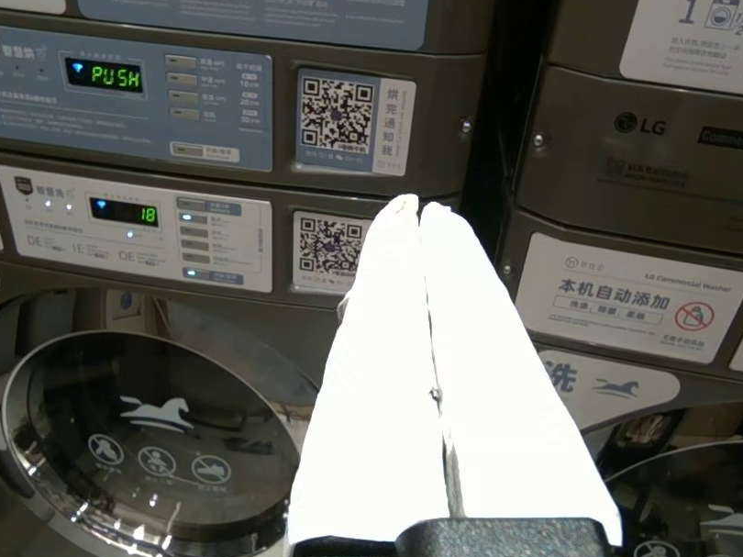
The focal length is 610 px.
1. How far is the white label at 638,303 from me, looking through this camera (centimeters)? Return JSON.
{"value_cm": 56.0}
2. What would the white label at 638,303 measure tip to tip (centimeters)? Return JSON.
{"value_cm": 19.2}
